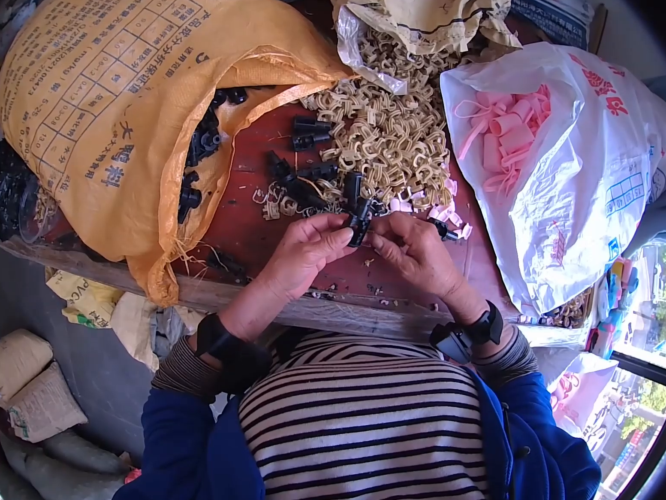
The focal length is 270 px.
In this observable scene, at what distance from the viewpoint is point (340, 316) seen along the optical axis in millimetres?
343

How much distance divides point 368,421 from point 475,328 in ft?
0.644

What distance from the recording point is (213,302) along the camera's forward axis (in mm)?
324

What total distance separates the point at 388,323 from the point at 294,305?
13.2 cm

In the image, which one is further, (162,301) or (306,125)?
(306,125)

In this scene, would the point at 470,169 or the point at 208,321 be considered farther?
the point at 470,169

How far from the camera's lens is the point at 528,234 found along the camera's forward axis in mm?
357

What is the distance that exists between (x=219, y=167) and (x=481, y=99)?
1.487 feet

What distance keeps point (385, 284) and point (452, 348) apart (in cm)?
13.2

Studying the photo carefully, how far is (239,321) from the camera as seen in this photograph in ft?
0.863

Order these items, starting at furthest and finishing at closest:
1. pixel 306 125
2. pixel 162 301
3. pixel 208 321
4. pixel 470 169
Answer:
pixel 470 169 > pixel 306 125 > pixel 162 301 > pixel 208 321

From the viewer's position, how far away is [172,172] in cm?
23.5

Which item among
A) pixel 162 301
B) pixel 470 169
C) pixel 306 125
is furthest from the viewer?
pixel 470 169

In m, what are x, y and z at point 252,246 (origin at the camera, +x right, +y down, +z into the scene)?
(-0.110, -0.005, 0.350)

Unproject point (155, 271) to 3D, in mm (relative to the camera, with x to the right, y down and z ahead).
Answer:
(-222, 25, 276)

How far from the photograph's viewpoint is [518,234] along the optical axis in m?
0.351

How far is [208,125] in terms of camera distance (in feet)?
1.024

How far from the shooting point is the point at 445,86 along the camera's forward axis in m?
0.342

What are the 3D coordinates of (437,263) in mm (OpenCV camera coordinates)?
(112, 13, 266)

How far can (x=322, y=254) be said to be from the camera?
10.45 inches

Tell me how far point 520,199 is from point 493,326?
0.662ft

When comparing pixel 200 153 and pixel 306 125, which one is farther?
pixel 306 125

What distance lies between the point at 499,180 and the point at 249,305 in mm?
423
